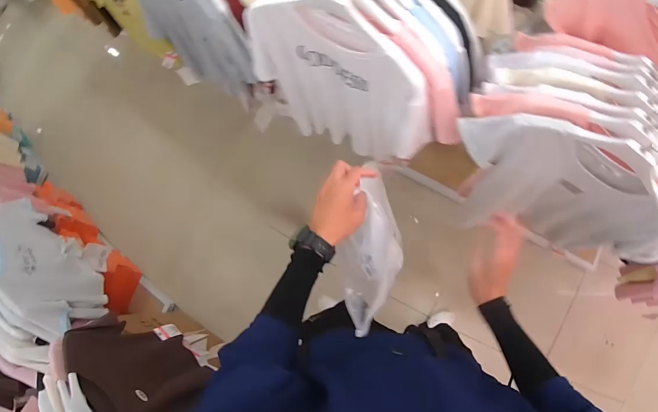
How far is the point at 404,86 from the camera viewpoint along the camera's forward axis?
61.1 cm

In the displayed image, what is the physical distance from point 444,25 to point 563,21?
0.243 meters

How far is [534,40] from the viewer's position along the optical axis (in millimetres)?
561

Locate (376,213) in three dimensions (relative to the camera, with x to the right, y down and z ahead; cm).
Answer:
(7.8, 1.2, 59.5)

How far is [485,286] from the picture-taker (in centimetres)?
50.1

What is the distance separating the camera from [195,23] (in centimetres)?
82.0

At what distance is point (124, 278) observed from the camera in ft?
4.708

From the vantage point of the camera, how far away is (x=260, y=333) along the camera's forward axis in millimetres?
479

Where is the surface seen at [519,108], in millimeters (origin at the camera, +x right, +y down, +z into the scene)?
(321, -166, 537)

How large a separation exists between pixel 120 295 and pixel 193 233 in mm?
701

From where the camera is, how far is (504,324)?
0.489m

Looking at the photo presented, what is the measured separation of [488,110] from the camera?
23.59 inches

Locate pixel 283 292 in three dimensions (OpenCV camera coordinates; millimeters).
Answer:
(-66, 121, 496)

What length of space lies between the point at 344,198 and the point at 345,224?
0.126 feet

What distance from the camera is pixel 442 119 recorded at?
0.691m

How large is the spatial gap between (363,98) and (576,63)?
0.470 meters
